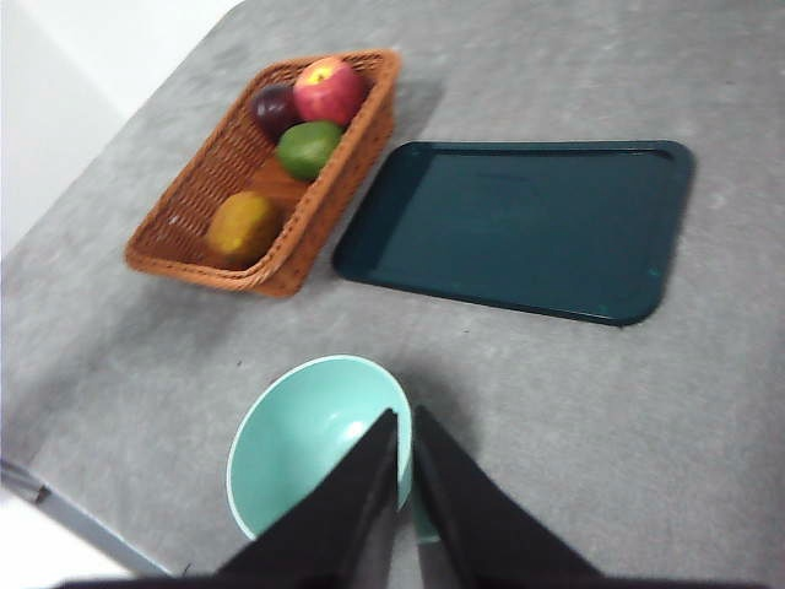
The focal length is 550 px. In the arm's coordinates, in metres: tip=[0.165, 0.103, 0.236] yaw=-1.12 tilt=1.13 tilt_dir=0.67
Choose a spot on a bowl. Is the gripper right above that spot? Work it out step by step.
Bowl: at (313, 442)
Where the gripper would land: below the image
Gap right in the image ≈ -0.152 m
Gap up in the image ≈ 0.110 m
Image right, in the arm's axes = (cos(yaw), sin(yaw)) = (cos(-1.12), sin(-1.12)) = (0.436, -0.900)
Image up, in the arm's axes = (-sin(yaw), cos(yaw)) = (0.900, 0.436)
Move = gap right · image right + gap up · image up = -0.152 · (0.436, -0.900) + 0.110 · (0.900, 0.436) = (0.033, 0.185) m
Target = tip + move = (0.165, 0.103) + (0.033, 0.185) = (0.198, 0.288) m
Length of the move = √(0.033² + 0.185²) = 0.188 m
Lined up (within 0.02 m)? 0.188 ≥ 0.02, so no
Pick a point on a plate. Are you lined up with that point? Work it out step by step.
Plate: at (523, 228)
Where the gripper would land: below the image
Gap right in the image ≈ 0.012 m
Gap up in the image ≈ 0.260 m
Image right, in the arm's axes = (cos(yaw), sin(yaw)) = (cos(-1.12), sin(-1.12)) = (0.436, -0.900)
Image up, in the arm's axes = (-sin(yaw), cos(yaw)) = (0.900, 0.436)
Move = gap right · image right + gap up · image up = 0.012 · (0.436, -0.900) + 0.260 · (0.900, 0.436) = (0.239, 0.103) m
Target = tip + move = (0.165, 0.103) + (0.239, 0.103) = (0.404, 0.206) m
Length of the move = √(0.239² + 0.103²) = 0.260 m
Lined up (within 0.02 m)? 0.260 ≥ 0.02, so no
